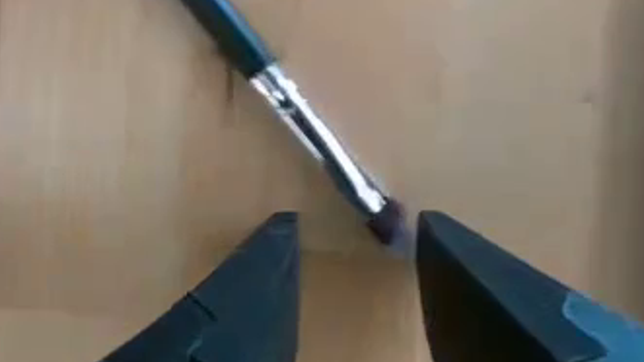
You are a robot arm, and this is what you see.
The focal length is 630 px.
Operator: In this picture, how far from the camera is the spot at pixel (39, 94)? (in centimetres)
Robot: The depth is 10.6 cm.
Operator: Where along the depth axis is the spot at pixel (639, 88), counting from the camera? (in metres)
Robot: Somewhere near 0.118 m.
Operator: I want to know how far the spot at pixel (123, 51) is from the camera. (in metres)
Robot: 0.107 m, roughly.
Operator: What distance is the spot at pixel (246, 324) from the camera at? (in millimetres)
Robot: The spot at pixel (246, 324) sits about 69 mm away.
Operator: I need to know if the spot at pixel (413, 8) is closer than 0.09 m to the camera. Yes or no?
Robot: no
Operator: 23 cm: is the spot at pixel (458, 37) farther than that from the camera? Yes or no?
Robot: no
